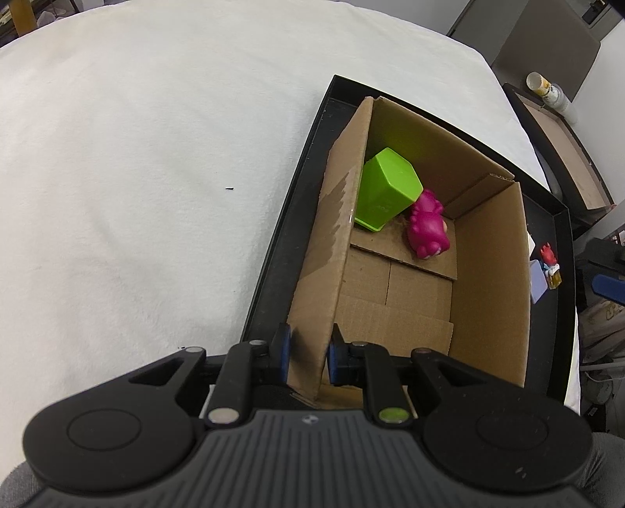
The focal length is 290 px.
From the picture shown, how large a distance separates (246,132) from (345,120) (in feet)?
0.365

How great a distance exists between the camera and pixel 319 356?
125mm

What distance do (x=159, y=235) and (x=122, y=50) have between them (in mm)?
333

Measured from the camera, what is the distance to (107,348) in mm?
183

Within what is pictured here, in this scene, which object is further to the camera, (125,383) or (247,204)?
(247,204)

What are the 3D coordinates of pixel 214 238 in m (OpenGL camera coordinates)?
(-0.077, 0.019, -0.228)

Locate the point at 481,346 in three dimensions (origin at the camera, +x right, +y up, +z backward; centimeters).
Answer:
(13.7, -6.7, -19.8)

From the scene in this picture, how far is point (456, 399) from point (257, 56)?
41.0cm

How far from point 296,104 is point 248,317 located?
0.237 meters

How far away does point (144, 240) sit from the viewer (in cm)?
21.4

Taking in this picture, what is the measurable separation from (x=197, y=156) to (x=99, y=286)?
0.481ft

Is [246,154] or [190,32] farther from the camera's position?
[190,32]

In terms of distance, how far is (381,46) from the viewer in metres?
0.383

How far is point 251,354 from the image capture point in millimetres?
98

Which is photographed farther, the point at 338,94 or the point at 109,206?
the point at 338,94

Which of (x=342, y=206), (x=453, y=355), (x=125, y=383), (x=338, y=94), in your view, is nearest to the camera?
(x=125, y=383)

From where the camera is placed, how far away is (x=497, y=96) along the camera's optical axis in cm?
43.2

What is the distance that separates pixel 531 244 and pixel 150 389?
1.309 feet

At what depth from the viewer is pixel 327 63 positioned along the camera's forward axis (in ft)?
1.096

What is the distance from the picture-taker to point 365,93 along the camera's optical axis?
28.9cm

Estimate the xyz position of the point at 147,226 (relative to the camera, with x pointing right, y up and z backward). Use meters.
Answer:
(-0.136, 0.030, -0.218)

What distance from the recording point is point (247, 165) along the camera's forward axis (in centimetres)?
25.5

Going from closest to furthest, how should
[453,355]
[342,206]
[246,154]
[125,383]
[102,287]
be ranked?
[125,383]
[342,206]
[102,287]
[453,355]
[246,154]
